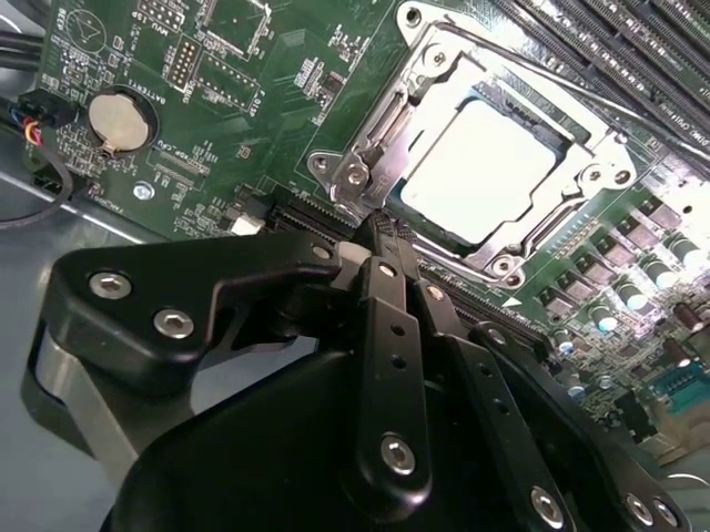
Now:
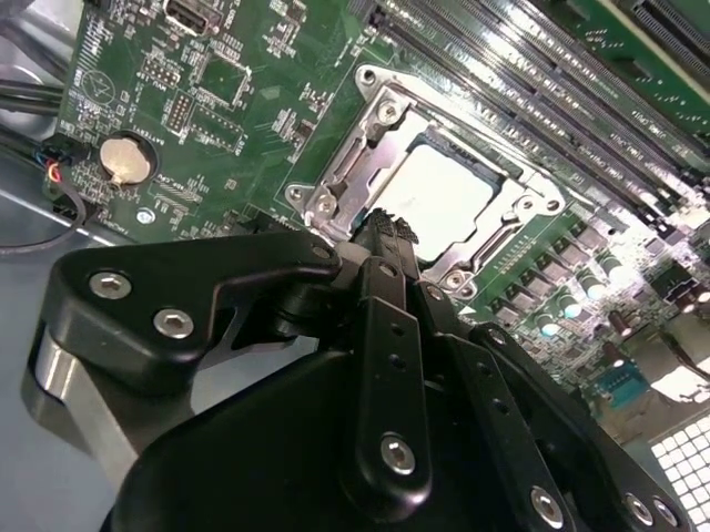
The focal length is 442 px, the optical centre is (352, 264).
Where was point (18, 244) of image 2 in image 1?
out of view
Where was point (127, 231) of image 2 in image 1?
[121, 209]
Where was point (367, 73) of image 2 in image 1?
[411, 12]
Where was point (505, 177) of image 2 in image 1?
[570, 142]
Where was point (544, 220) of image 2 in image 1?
[610, 194]
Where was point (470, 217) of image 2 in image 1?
[526, 191]
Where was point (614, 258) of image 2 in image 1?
[688, 241]
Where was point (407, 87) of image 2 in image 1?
[463, 27]
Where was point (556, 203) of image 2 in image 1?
[626, 174]
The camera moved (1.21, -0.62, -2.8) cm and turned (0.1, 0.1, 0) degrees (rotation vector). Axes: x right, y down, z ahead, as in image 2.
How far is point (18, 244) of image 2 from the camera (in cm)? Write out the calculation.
Match in image 1: out of view, so can't triangulate
Depth ≈ 17.2 cm
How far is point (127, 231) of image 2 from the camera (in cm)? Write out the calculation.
Match in image 1: (121, 209)
Lens distortion: small
Corrected for the turn = (121, 209) rotated by (-0.1, -0.1, 0) degrees = (120, 210)
Shift in y = 210 - 231 = -21 px
Pixels from centre = 210 - 264 = -54 px
Depth = (focal length · move down - pixels from centre · move ahead) / shift = (442 · (-0.62) - (-54) · (-2.8)) / (-21) = (-274.04 - 151.2) / (-21) = -425.24 / (-21) = 20.2 cm
